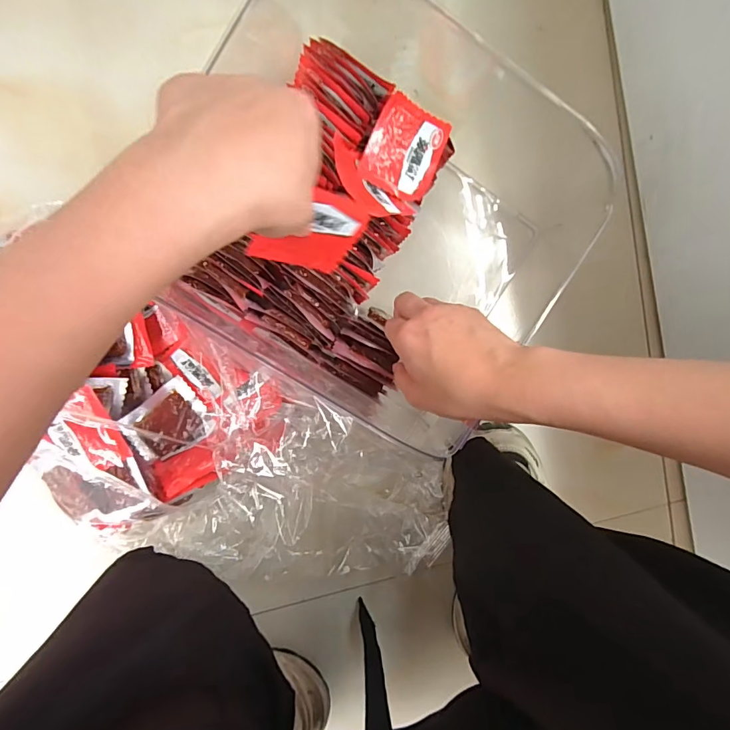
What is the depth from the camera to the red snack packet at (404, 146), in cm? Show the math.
Opposite edges: (425, 111), (385, 191)
True size across the line of sight ≈ 7.2 cm
Apparent size = √((425 - 385)² + (191 - 111)²) = 89 px
Focal length ≈ 430 px
Distance = focal length × true size / apparent size = 430 × 7.2 / 89 = 34.8 cm
